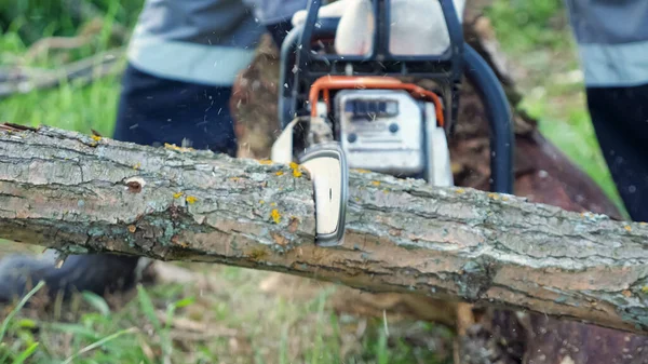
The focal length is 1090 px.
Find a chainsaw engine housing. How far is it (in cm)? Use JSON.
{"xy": [382, 131], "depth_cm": 110.1}
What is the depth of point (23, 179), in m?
0.95
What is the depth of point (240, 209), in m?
0.99
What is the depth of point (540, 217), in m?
1.03
